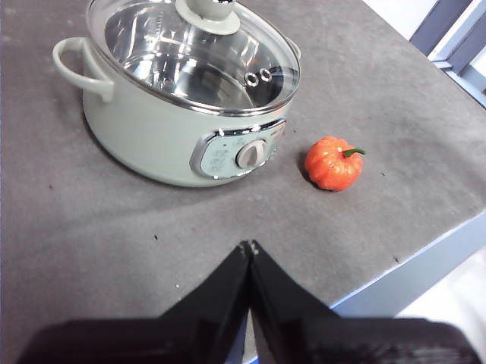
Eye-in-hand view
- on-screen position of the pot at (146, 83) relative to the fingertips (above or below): above
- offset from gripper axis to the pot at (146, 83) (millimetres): 92 left, then 47 up
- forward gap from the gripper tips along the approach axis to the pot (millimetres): 209
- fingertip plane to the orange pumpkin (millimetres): 338
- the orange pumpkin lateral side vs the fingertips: right
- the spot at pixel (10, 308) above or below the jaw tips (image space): below
